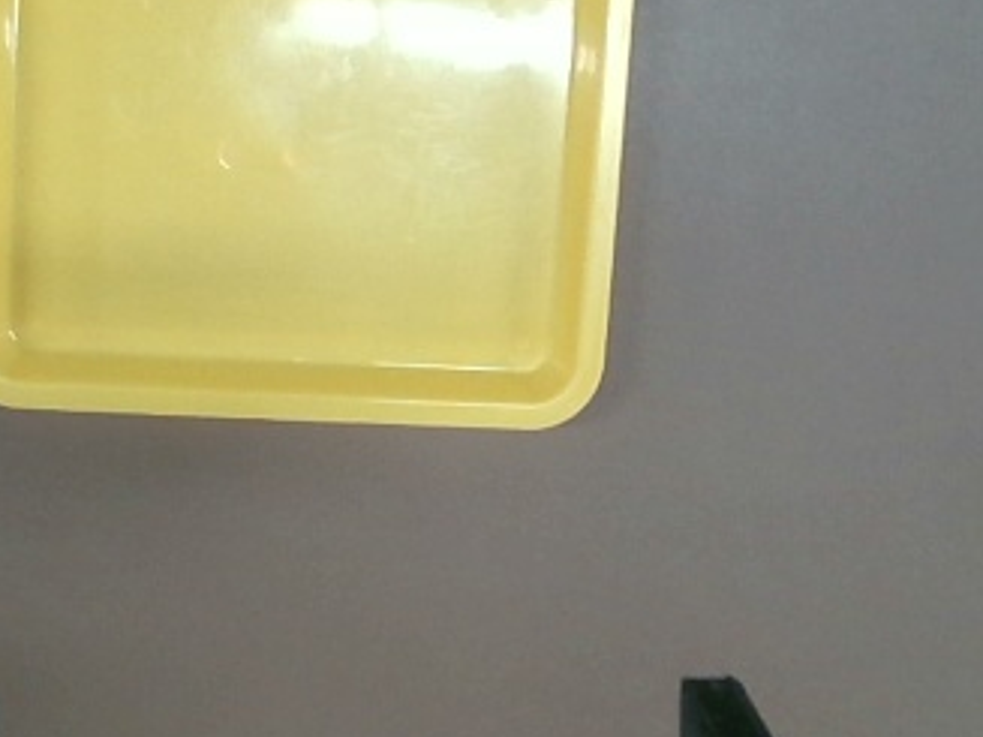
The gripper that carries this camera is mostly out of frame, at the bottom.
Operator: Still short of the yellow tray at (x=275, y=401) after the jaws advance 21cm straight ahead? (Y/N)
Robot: Y
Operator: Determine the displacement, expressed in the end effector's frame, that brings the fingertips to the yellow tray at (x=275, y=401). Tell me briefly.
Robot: You'd move 57mm to the left, 52mm down and 427mm forward.
